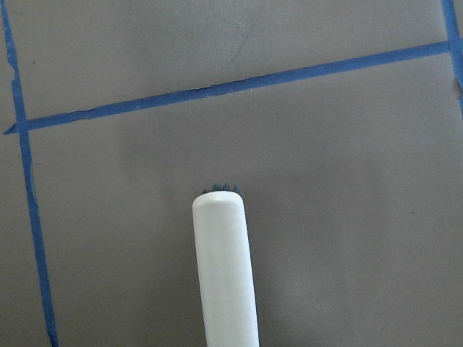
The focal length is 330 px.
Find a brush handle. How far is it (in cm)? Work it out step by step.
Pixel: (219, 220)
Edge pixels: (198, 273), (250, 267)
Apparent size = sqrt((250 - 198)^2 + (273 - 267)^2) = 52 px
Actual size ≈ 3.9 cm
Distance = focal length * actual size / apparent size = 330 * 3.9 / 52 = 24.8 cm
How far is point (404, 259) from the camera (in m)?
0.30
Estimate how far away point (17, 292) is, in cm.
31.6
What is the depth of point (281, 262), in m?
0.30
